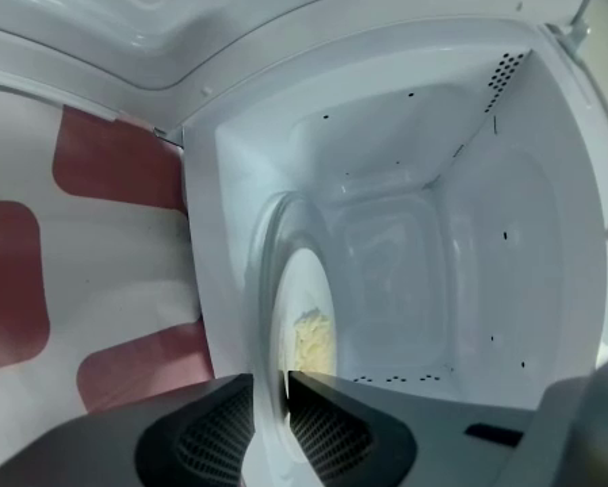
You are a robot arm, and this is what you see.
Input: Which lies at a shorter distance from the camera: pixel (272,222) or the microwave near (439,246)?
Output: pixel (272,222)
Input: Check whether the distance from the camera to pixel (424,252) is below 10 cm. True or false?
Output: false
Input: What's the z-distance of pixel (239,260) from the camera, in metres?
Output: about 0.104 m
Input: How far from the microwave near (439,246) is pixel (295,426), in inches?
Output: about 12.0 in
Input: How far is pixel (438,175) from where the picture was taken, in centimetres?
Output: about 25.0 cm
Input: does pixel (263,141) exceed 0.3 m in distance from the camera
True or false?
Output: false
